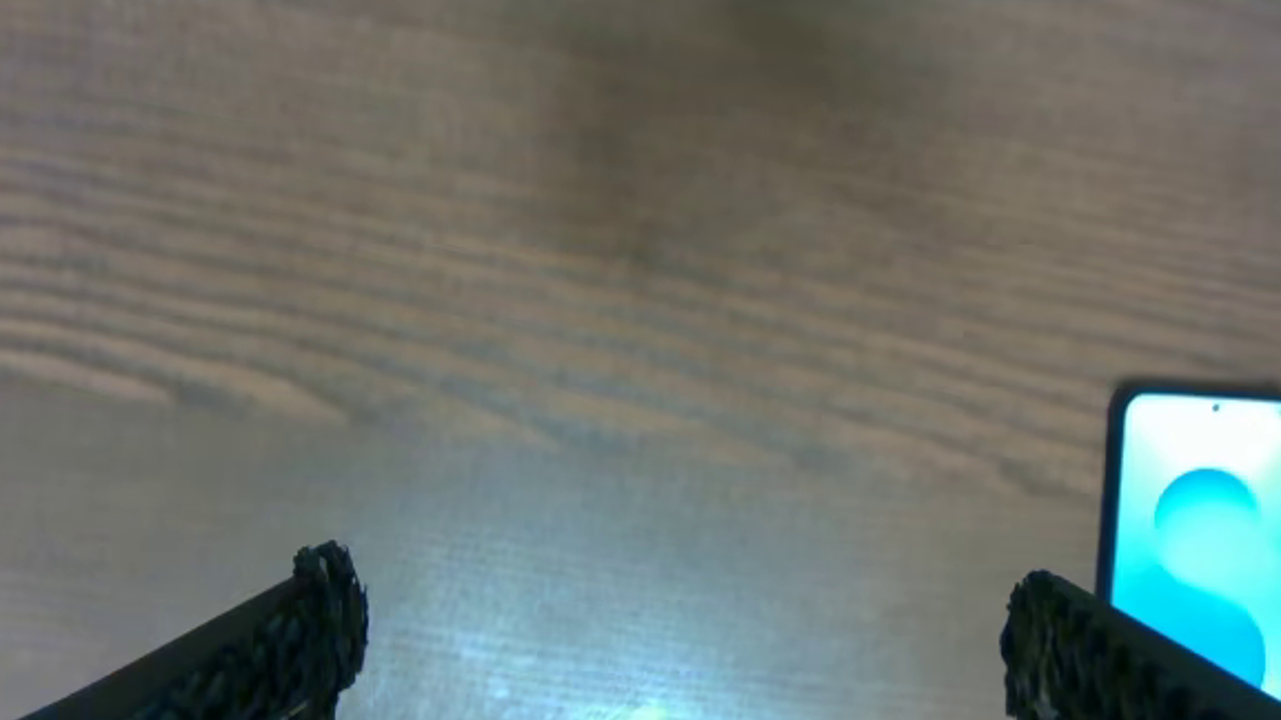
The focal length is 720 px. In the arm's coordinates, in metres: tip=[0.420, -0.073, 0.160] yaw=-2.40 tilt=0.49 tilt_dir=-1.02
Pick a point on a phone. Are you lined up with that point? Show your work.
Phone: at (1204, 463)
Going straight down, the gripper lands at: (635, 461)
Error right in the image: about 0.214 m
Error up in the image: about 0.001 m
Image right, in the arm's axes = (cos(yaw), sin(yaw)) = (cos(-2.40), sin(-2.40)) = (-0.737, -0.675)
Image up, in the arm's axes = (-sin(yaw), cos(yaw)) = (0.675, -0.737)
Move = error right * image right + error up * image up = 0.214 * (-0.737, -0.675) + 0.001 * (0.675, -0.737) = (-0.157, -0.145) m
Target = tip + move = (0.420, -0.073) + (-0.157, -0.145) = (0.263, -0.218) m
Distance to move = sqrt((-0.157)^2 + (-0.145)^2) = 0.214 m
Lined up (within 0.02 m)? 0.214 >= 0.02, so no
